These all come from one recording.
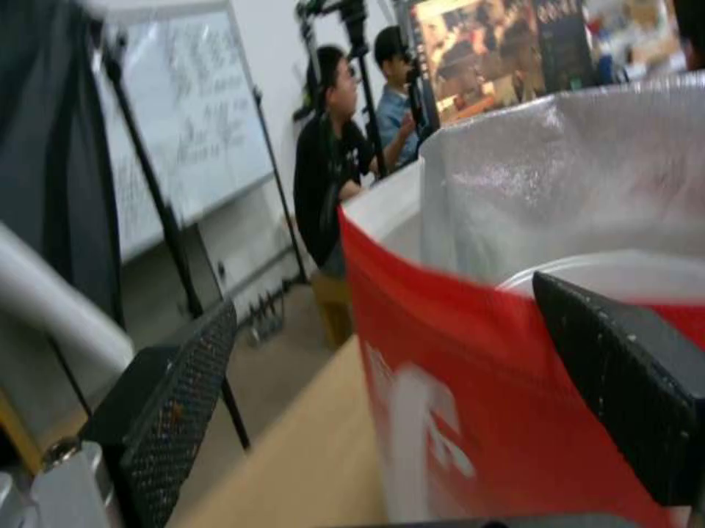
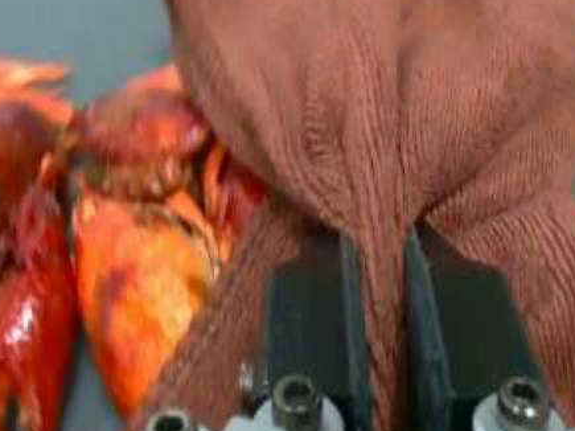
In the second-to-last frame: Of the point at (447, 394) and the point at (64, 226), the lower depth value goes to the point at (447, 394).
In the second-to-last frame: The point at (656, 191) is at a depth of 30 cm.
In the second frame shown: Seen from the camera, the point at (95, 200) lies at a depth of 16 cm.
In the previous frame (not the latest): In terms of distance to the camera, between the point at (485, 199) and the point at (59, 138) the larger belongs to the point at (59, 138).
